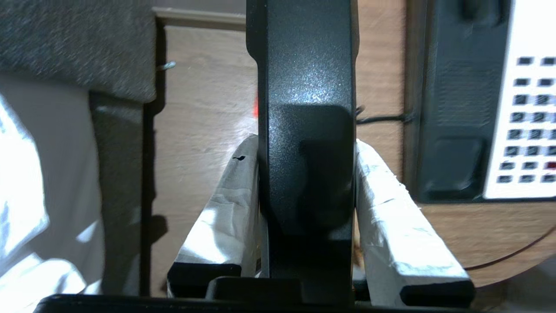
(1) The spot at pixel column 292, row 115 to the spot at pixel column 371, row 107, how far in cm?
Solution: 21.9 centimetres.
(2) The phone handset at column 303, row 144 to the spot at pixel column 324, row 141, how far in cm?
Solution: 0.6 centimetres.
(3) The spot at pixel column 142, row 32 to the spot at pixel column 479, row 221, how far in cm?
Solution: 72.5 centimetres.
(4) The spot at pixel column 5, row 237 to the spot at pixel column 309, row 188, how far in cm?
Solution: 37.9 centimetres.
